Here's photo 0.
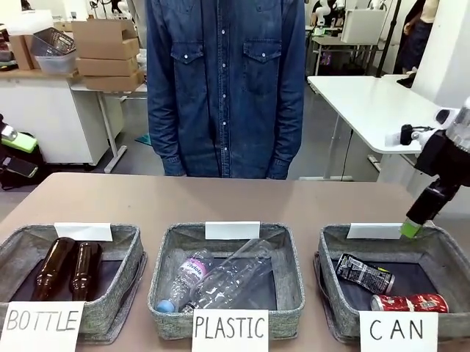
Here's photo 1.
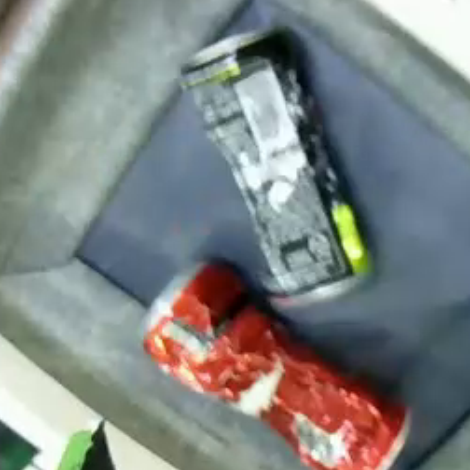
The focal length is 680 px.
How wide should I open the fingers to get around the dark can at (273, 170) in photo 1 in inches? about 1.6 inches
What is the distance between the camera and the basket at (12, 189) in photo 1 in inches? about 11.7 inches
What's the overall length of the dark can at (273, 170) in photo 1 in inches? about 4.5 inches
